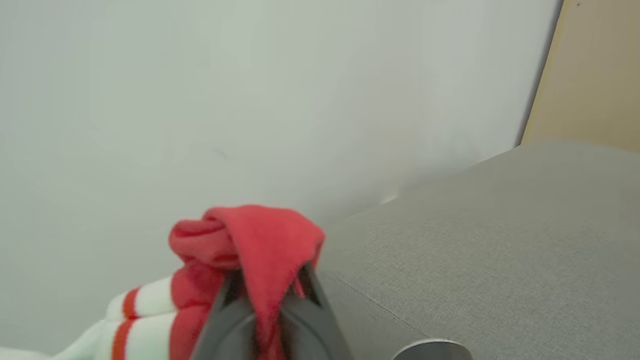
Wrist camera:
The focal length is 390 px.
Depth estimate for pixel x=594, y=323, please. 19.4 in from the camera.
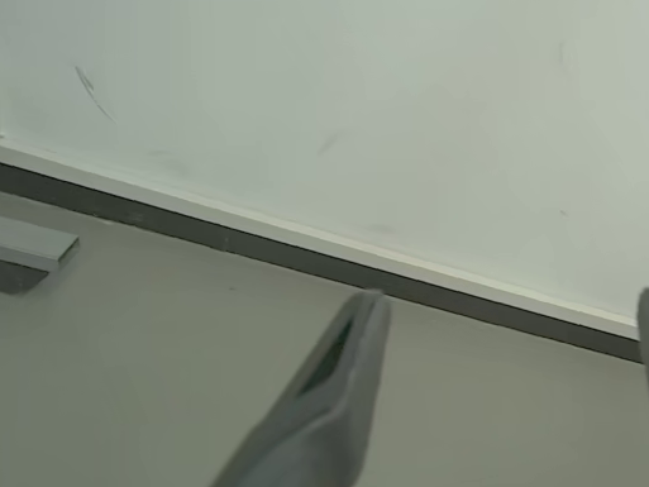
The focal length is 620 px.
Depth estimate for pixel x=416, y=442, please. 26.4 in from the camera.
